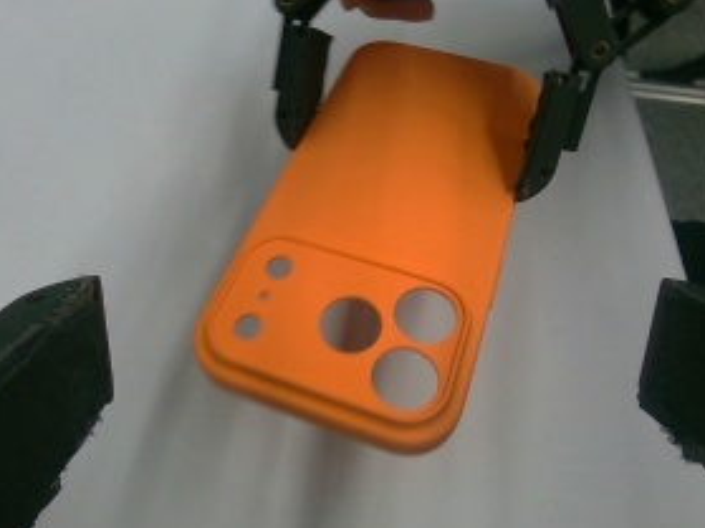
How do the case at column 385, row 248 and point column 117, row 251 compare, which is closer to the camera? Tell me briefly.
=> Should be the case at column 385, row 248.
Under 300 mm from the camera, point column 458, row 309? (yes/no)
=> Yes.
What margin of depth does point column 175, row 46 have over point column 170, row 337? Tell me briefly.
=> 102 mm, approximately.
How far is point column 117, row 251 located from the case at column 385, row 248? Tell me briefly.
=> Roughly 144 mm.
What depth does the camera see point column 377, row 420 at? Tell me briefly.
=> About 136 mm.
Which of point column 390, row 420 and point column 79, row 400 is the camera farther from? Tell me briefly.
=> Point column 390, row 420.
